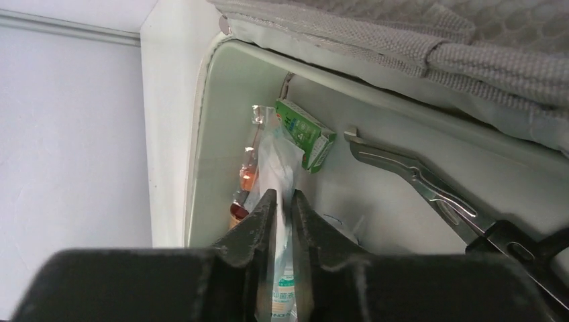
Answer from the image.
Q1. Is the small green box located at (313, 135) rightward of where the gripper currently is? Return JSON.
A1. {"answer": true}

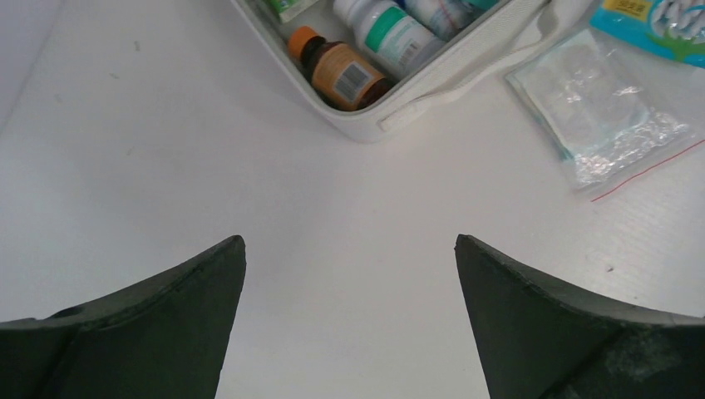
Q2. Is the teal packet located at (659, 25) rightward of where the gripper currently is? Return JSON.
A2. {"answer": true}

